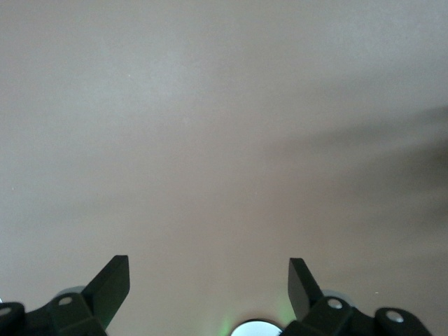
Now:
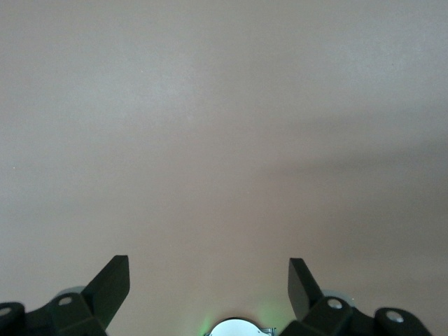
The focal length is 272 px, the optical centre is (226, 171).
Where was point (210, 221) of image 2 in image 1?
[219, 225]
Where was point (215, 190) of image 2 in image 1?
[222, 193]
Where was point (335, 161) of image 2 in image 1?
[348, 151]
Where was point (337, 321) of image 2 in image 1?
on the gripper
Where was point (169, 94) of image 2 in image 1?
[161, 96]
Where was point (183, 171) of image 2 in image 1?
[186, 177]
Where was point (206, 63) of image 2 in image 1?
[197, 59]
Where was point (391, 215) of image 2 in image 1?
[414, 202]
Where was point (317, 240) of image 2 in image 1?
[334, 235]
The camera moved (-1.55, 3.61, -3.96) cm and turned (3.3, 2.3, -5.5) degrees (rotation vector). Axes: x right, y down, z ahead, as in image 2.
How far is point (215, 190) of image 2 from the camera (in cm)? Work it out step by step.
Same point in image 1: (222, 193)
Lens distortion: small
With the camera's turn undone = (222, 193) rotated by (-3.3, -2.3, 5.5) degrees = (208, 208)
Parallax in y = 208 − 190 = 18 px
Pixels from centre = 208 − 171 = 37 px
Depth = (focal length × move down − pixels from centre × move ahead) / parallax = (272 × 3.61 − 37 × (-3.96)) / 18 = (981.92 − (-146.52)) / 18 = 1128.44 / 18 = 62.7 cm
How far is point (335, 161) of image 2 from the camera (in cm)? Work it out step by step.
Same point in image 1: (348, 151)
Lens distortion: small
With the camera's turn undone = (348, 151) rotated by (-3.3, -2.3, 5.5) degrees = (336, 178)
Parallax in y = 178 − 161 = 17 px
Pixels from centre = 178 − 171 = 7 px
Depth = (focal length × move down − pixels from centre × move ahead) / parallax = (272 × 3.61 − 7 × (-3.96)) / 17 = (981.92 − (-27.72)) / 17 = 1009.64 / 17 = 59.4 cm
